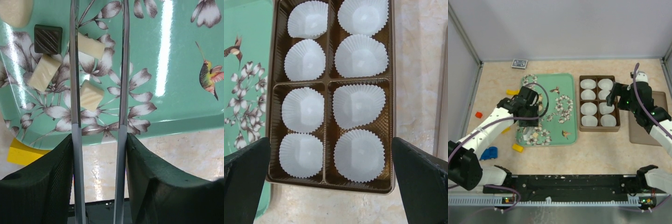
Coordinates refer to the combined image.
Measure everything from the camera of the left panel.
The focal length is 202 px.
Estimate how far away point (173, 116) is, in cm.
26.2
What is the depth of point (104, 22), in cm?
20.2
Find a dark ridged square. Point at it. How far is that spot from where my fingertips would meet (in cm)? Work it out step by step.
Where the fingertips would meet: at (100, 138), depth ≈ 14.9 cm
Dark ridged square: at (48, 39), depth ≈ 19.0 cm
Ahead = object depth − fingertip depth = 19.0 − 14.9 = 4.1 cm
Right of the fingertips ≈ -4.9 cm
Down from the fingertips ≈ -8.8 cm
Total distance = √(ahead² + right² + down²) = √(4.1² + (-4.9)² + (-8.8)²) = 10.9 cm
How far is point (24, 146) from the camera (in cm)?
24.4
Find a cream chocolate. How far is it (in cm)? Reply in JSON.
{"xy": [91, 94], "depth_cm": 22.1}
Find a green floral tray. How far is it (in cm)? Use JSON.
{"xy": [188, 70], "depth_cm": 23.4}
